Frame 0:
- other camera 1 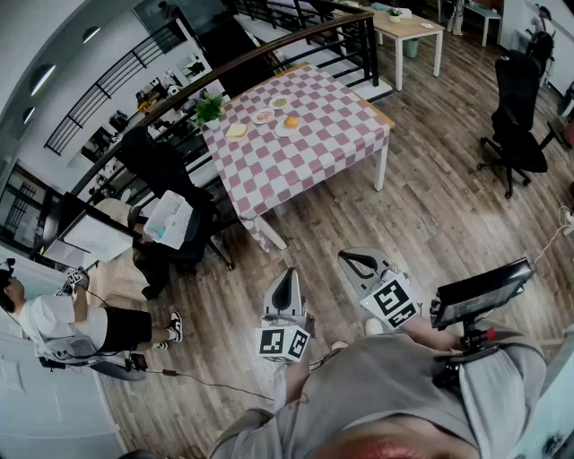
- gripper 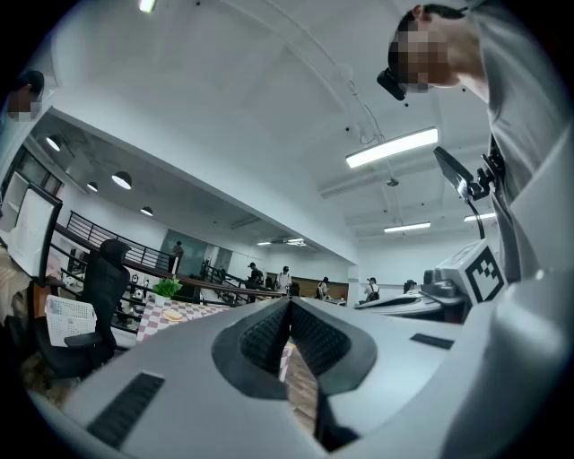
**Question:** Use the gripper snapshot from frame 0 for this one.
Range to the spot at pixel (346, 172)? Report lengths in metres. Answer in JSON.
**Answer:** {"result_m": 2.72}

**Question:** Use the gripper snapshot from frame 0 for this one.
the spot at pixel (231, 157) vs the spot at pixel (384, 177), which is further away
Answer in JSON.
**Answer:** {"result": "spot at pixel (384, 177)"}

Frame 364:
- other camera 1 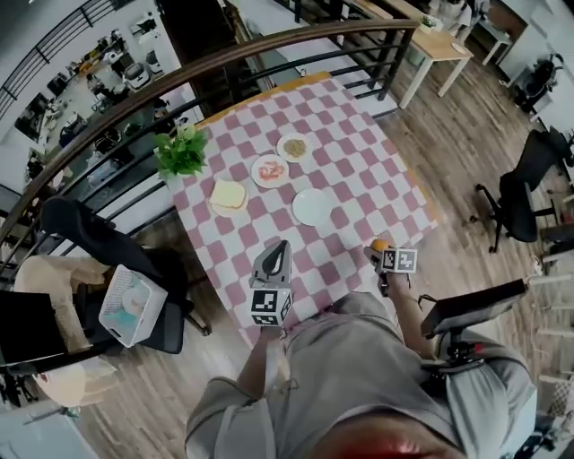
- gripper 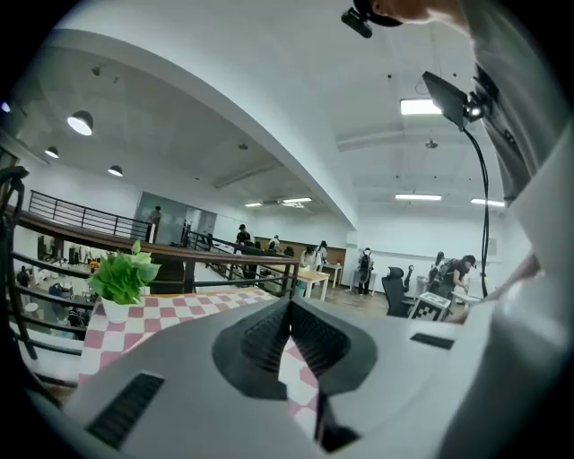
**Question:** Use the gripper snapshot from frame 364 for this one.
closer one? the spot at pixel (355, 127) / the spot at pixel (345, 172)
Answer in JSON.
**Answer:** {"result": "spot at pixel (355, 127)"}

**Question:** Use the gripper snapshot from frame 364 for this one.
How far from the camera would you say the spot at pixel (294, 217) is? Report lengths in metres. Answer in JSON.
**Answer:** {"result_m": 5.88}

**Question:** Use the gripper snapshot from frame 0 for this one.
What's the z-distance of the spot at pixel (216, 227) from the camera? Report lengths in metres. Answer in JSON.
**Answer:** {"result_m": 5.87}

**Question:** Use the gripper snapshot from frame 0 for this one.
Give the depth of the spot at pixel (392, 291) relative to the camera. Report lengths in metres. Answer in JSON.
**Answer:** {"result_m": 3.58}

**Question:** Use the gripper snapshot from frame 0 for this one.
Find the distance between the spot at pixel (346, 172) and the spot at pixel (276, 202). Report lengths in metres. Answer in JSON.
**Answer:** {"result_m": 1.76}

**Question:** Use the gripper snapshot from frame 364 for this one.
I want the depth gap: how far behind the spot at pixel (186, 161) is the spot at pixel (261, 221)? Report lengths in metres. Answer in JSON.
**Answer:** {"result_m": 2.26}

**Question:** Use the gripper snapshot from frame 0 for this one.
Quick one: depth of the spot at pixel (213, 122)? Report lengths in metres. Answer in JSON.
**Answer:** {"result_m": 1.62}

